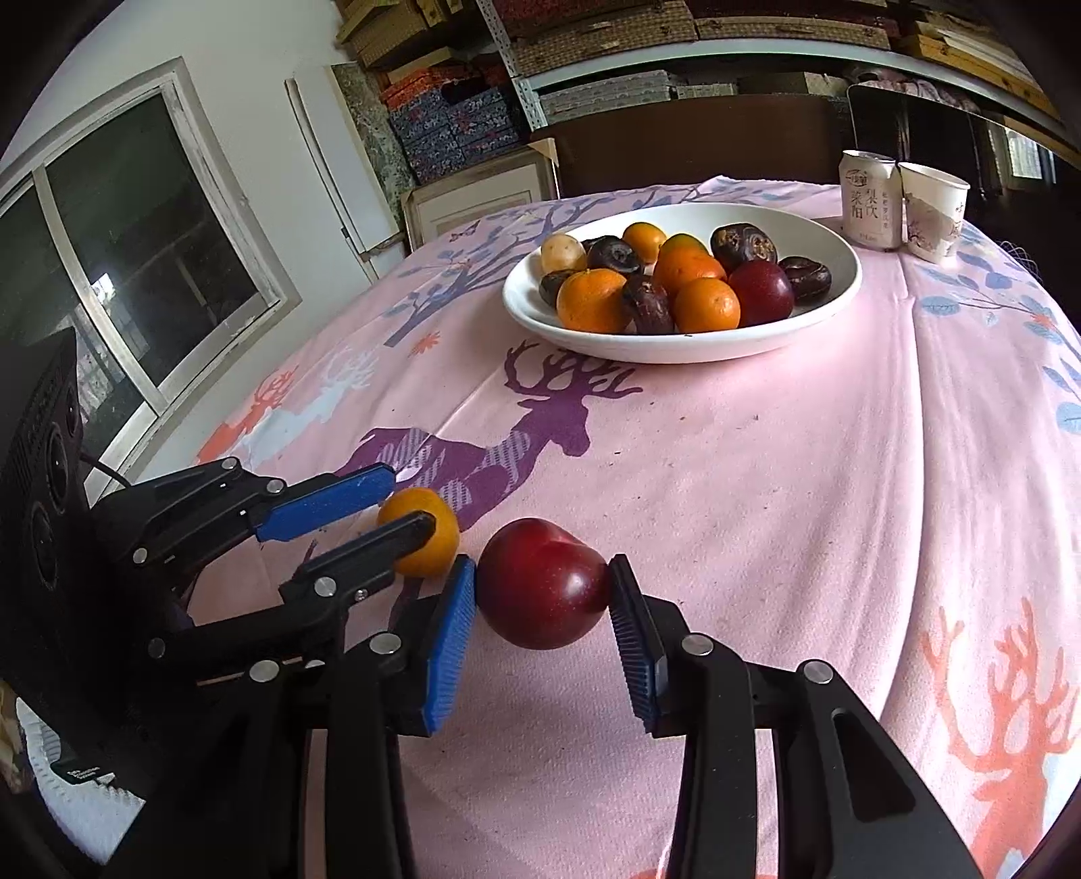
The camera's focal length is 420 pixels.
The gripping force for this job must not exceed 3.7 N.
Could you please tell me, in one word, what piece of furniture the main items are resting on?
Table
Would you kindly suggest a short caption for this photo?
Robot grippers handling fruit
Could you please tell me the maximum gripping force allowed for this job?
3.7 N
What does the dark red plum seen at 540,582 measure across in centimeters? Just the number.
3.9
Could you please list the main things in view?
Grippers, fruit, white dish, can, paper cup, window, stacked boxes
